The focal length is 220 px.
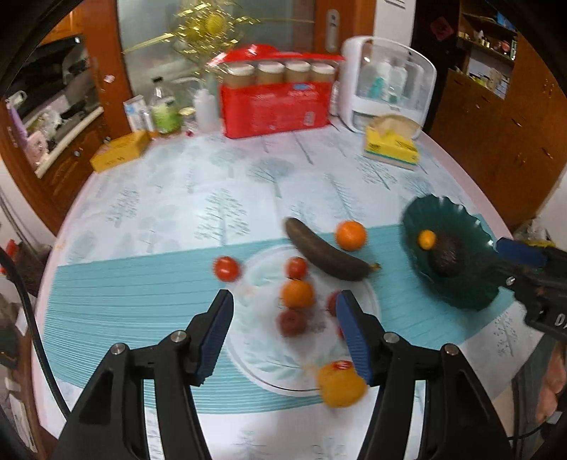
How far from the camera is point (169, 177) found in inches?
16.51

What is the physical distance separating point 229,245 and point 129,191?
1.006 ft

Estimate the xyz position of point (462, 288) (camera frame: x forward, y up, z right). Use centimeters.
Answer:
(26.0, -7.9, 29.5)

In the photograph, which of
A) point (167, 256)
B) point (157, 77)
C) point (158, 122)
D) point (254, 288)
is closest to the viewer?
point (254, 288)

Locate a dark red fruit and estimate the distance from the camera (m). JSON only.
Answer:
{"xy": [291, 322], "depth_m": 0.227}

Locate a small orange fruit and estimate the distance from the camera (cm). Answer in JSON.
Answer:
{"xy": [426, 240], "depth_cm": 28.8}

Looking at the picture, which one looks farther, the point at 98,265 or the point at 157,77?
the point at 157,77

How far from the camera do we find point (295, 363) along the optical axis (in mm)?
222

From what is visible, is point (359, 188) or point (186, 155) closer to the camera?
point (359, 188)

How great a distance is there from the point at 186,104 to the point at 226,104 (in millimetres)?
193

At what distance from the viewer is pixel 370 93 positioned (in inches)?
17.90

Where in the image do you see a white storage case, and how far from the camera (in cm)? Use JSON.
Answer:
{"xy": [388, 81], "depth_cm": 45.3}

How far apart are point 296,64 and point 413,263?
1.578 feet

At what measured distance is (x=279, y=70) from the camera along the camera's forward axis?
0.377 meters

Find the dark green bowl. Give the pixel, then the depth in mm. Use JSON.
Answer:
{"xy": [457, 293], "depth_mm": 250}

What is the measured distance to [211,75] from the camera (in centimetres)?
42.3

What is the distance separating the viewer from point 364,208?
0.365 meters

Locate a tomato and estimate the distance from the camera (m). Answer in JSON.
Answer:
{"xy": [226, 268], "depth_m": 0.266}

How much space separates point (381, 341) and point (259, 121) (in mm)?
526

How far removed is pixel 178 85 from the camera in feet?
1.438

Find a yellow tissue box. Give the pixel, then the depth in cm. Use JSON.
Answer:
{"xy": [391, 145], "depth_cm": 41.7}

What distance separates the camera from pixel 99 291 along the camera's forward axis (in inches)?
10.18

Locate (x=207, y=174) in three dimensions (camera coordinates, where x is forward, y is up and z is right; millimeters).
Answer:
(421, 136, -156)
